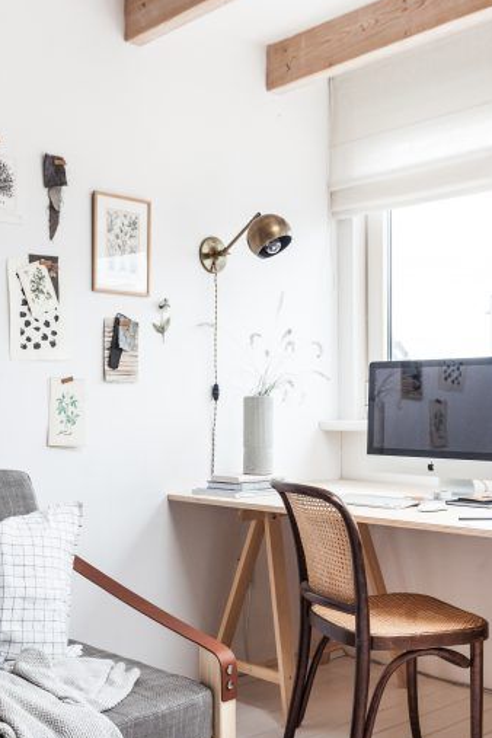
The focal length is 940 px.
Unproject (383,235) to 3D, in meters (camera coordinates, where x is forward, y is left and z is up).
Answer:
(3.92, -0.55, 0.54)

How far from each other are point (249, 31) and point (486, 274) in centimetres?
124

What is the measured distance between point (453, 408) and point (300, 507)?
0.81 m

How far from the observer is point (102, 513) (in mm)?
3083

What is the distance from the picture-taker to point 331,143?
3.94 metres

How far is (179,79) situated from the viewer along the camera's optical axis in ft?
11.2

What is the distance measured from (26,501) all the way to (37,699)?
2.77ft

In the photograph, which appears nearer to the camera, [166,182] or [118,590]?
[118,590]

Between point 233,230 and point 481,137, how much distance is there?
92cm

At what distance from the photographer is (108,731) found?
1.82 metres

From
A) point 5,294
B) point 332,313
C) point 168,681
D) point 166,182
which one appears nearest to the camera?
point 168,681

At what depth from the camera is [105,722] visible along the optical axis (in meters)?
1.83

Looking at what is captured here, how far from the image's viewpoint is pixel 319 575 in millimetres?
2619

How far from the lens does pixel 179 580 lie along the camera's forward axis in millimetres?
3340

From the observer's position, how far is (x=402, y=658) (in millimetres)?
2400

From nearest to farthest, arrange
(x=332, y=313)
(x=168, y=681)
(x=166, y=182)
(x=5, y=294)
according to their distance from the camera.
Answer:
(x=168, y=681) → (x=5, y=294) → (x=166, y=182) → (x=332, y=313)

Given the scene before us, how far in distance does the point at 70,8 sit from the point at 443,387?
172 centimetres

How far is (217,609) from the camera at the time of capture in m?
3.48

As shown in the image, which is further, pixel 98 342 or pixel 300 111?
pixel 300 111

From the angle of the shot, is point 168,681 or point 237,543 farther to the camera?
point 237,543

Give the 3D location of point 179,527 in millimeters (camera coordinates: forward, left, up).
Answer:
(3342, 237, -569)

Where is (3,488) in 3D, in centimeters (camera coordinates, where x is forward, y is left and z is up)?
(260, 68, -33)

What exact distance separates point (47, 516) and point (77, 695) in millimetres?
608
